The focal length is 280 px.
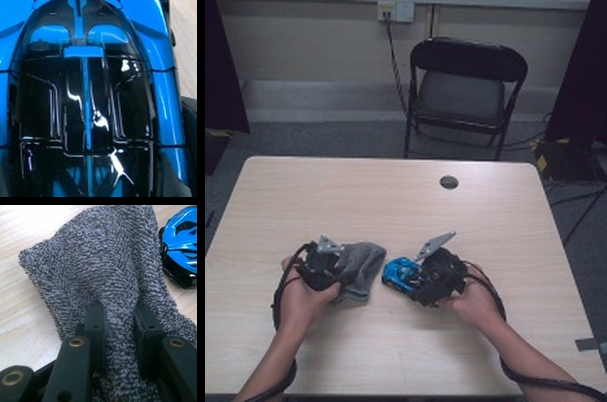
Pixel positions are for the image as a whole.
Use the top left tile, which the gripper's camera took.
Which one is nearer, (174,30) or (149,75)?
(149,75)

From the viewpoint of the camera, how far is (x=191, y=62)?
0.133 m

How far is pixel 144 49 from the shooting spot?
0.086 m

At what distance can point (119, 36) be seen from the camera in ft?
0.274

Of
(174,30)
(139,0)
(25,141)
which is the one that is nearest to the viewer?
(25,141)

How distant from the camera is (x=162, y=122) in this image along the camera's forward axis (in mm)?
81

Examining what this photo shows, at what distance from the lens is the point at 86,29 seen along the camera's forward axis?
8.3 cm

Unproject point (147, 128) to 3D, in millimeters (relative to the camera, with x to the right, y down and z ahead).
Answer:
(12, 8, 78)

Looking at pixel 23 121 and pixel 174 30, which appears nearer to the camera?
pixel 23 121

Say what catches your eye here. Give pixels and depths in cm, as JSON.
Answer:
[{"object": "blue toy car", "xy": [79, 71], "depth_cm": 7.4}]

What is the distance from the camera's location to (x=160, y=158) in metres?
0.079

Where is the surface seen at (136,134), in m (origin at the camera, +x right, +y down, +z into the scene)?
(0.010, 0.009, 0.076)

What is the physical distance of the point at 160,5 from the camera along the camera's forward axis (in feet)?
0.303

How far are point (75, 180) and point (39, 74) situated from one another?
2.9cm

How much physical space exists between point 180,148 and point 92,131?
2.6 cm

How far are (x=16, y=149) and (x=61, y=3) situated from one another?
47mm

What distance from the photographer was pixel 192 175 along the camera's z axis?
8.1 cm
